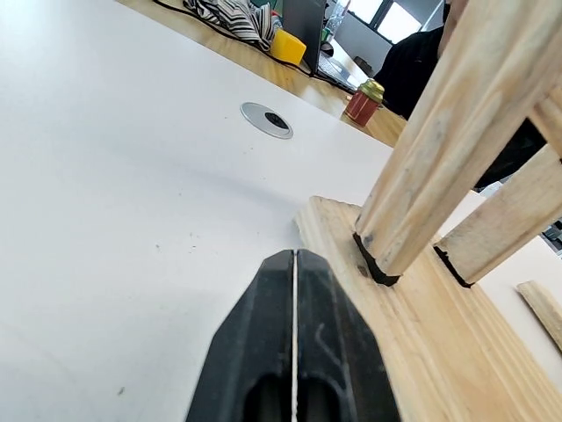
[request] Give the depth of the point at (154, 357) relative to the camera.
Options: 212 mm | 100 mm
[reply] 100 mm
[request] Give the depth of the yellow block at (290, 46) relative to the camera.
Options: 1186 mm | 1774 mm | 529 mm | 792 mm
[reply] 529 mm
[request] Give the depth of the small can at (362, 91) relative to the camera.
Options: 230 mm | 496 mm
[reply] 496 mm
